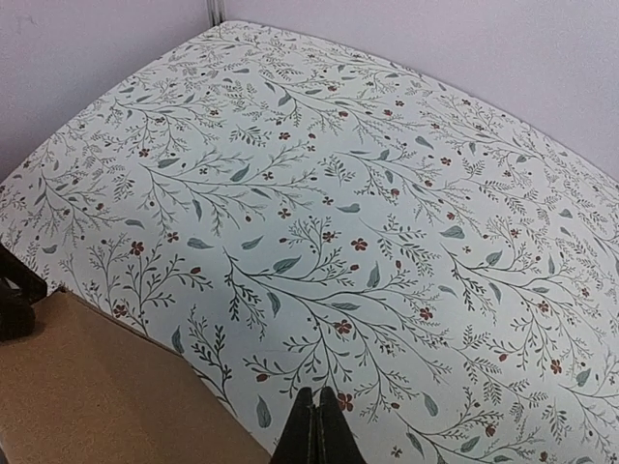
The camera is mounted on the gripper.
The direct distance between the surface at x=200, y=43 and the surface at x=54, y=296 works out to 69.3 cm.
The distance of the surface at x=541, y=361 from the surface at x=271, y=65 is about 63.3 cm.
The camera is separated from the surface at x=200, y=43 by 63.2 cm.
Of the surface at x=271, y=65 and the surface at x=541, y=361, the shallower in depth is the surface at x=541, y=361.
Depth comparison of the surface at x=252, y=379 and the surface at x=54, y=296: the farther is the surface at x=252, y=379.
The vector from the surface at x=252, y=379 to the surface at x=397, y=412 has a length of 13.7 cm.
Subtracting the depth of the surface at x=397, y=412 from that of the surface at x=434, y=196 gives 14.1 cm.
